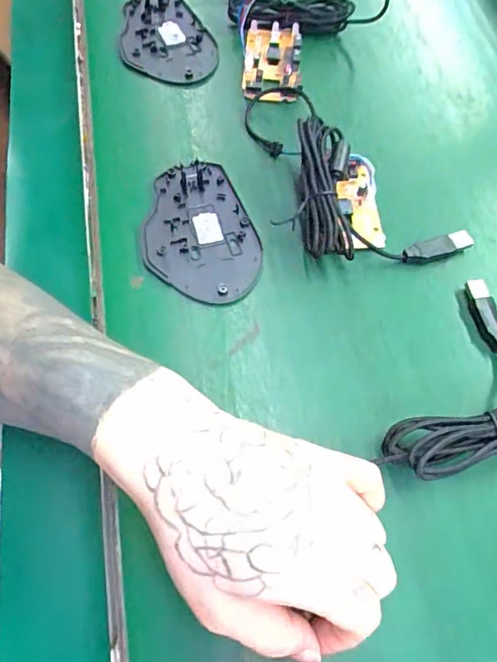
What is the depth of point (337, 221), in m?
0.312
